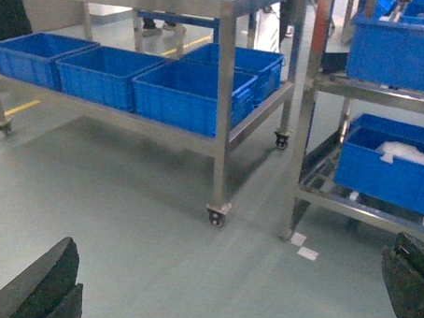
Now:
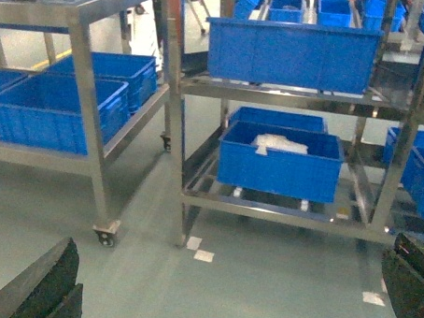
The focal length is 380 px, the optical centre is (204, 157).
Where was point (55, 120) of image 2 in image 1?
[190, 102]
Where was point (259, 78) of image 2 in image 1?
[400, 82]
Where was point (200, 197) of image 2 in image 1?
[314, 194]
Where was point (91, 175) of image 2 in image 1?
[215, 157]
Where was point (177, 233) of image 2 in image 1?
[284, 226]
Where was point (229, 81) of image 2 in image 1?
[367, 83]
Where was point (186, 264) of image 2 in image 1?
[288, 257]
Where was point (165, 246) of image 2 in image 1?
[270, 236]
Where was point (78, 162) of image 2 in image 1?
[205, 143]
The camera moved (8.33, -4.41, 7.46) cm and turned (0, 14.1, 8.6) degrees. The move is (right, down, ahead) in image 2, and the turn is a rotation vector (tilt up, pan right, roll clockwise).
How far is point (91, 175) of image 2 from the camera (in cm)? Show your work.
Same point in image 1: (215, 157)
Lens distortion: small
Without the rotation = (215, 157) rotated by (0, -14.1, -8.6) degrees = (120, 162)
Disparity in x = 120 - 91 = 29 px
Pixels from centre = 120 - 204 = -84 px
Depth = (focal length · move right - pixels from centre · move ahead) / disparity = (380 · 8.33 - (-84) · 7.46) / 29 = (3165.4 - (-626.64)) / 29 = 3792.04 / 29 = 130.8 cm
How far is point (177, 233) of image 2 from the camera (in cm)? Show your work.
Same point in image 1: (284, 226)
Lens distortion: small
Without the rotation = (284, 226) rotated by (0, -14.1, -8.6) degrees = (199, 219)
Disparity in x = 199 - 177 = 22 px
Pixels from centre = 199 - 204 = -5 px
Depth = (focal length · move right - pixels from centre · move ahead) / disparity = (380 · 8.33 - (-5) · 7.46) / 22 = (3165.4 - (-37.3)) / 22 = 3202.7 / 22 = 145.6 cm
